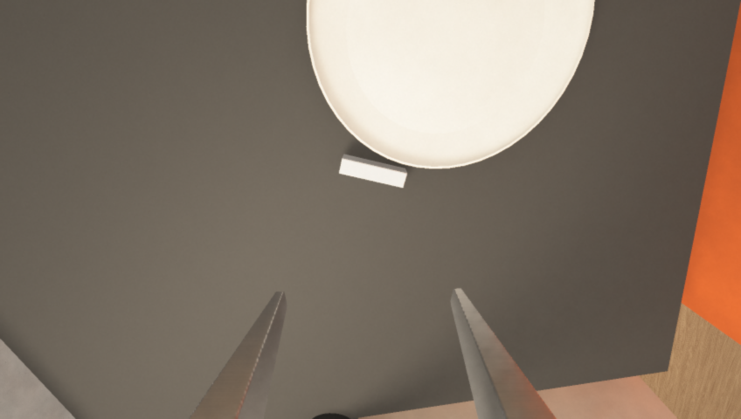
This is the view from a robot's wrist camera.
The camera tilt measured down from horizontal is 67 degrees.
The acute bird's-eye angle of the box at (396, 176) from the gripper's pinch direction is 14 degrees.
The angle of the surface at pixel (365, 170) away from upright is 90 degrees.
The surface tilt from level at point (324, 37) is 19 degrees.
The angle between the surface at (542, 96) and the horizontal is 23 degrees.
